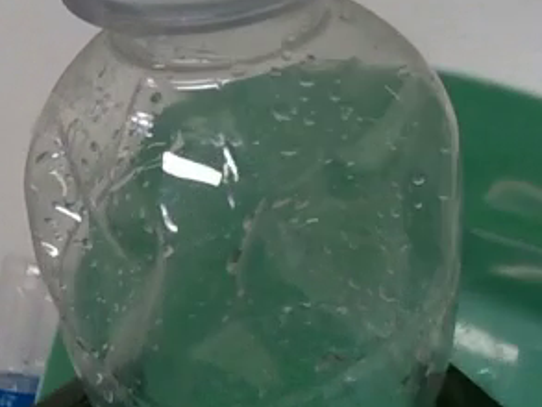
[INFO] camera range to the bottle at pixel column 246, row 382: 0.118 m
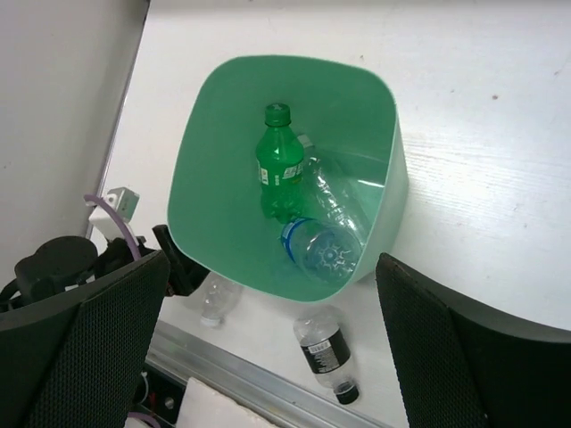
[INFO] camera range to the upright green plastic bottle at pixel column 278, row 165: 0.432 m
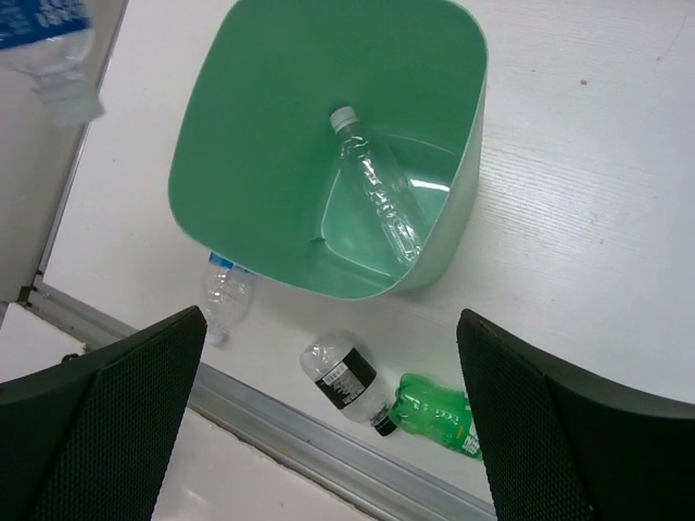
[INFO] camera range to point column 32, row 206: 0.736 m
